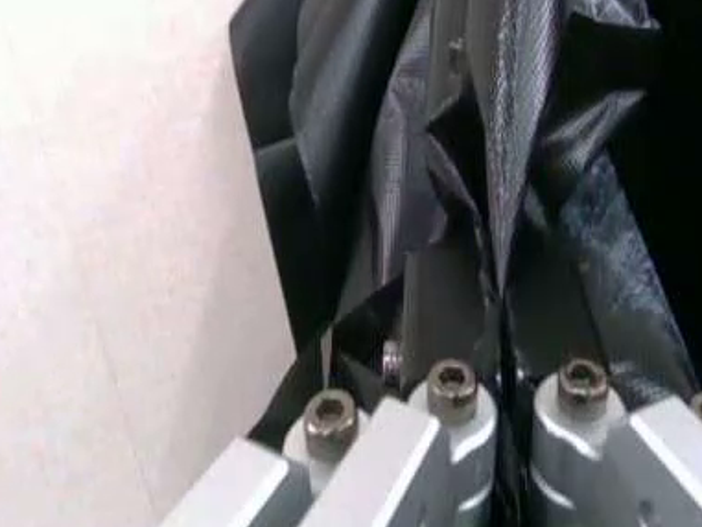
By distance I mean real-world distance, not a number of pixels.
As the crow flies, the spot at pixel <516, 238> to the spot at pixel <76, 306> is 19.2 cm.
A string stretched from the spot at pixel <159, 376> to the spot at pixel <474, 234> would measure 18.1 cm.
The camera is separated from the spot at pixel <159, 376> by 26.1 cm.
The distance between the camera and the spot at pixel <446, 144> comes out to 11.8 cm.
Looking at the spot at pixel <17, 487> and the spot at pixel <257, 35>, the one further back is the spot at pixel <17, 487>.
The z-distance from the camera to the spot at pixel <516, 238> is 11.3 cm.
The range from the camera to the spot at pixel <76, 306> is 24.6 cm.
Along the camera's viewing axis, the spot at pixel <474, 234> is 11.7 cm out.
